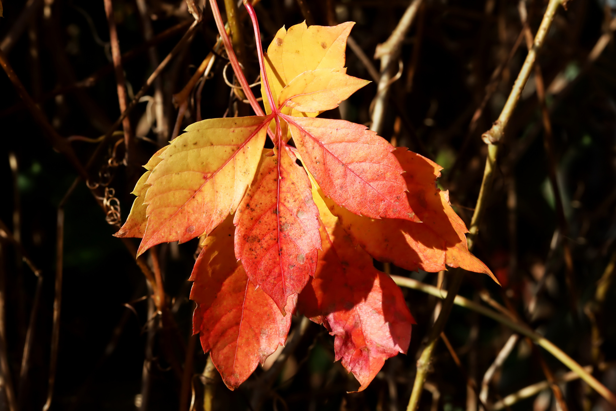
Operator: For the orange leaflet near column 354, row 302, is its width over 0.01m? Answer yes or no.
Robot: Yes
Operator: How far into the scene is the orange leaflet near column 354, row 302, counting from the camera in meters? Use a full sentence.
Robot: The estimated depth of the orange leaflet near column 354, row 302 from the camera is 0.231m.
